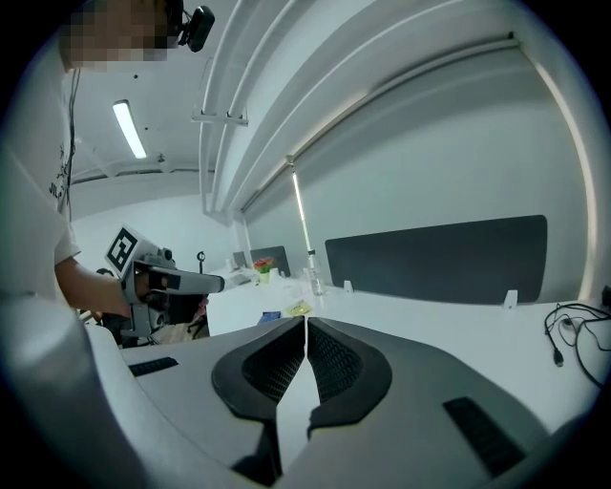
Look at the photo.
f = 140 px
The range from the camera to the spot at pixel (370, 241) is 504 mm.
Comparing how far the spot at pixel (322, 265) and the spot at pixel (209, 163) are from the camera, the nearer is the spot at pixel (322, 265).
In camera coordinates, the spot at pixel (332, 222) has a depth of 1012 mm.
